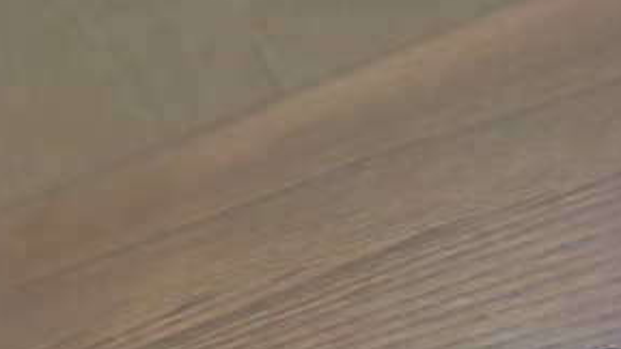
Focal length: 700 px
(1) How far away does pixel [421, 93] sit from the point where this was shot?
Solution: About 54.1 cm.
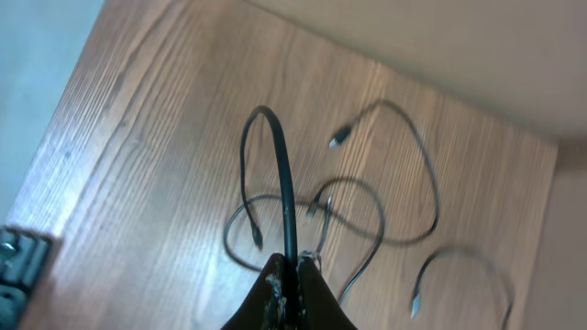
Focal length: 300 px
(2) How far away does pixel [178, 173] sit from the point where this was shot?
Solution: About 41.0 cm.
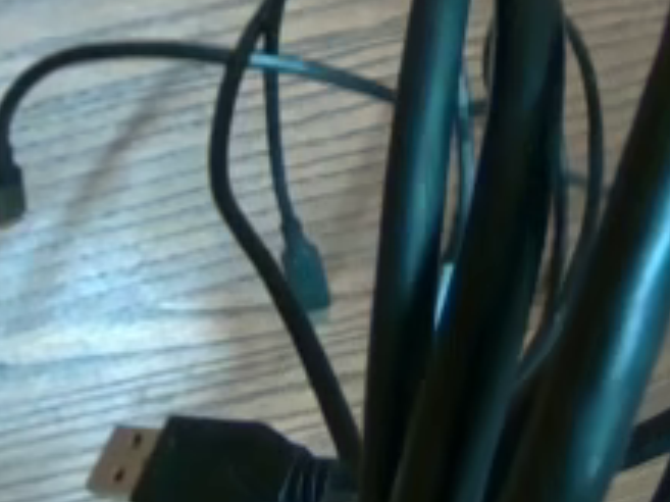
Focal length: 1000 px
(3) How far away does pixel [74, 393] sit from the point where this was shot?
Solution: About 34.6 cm.
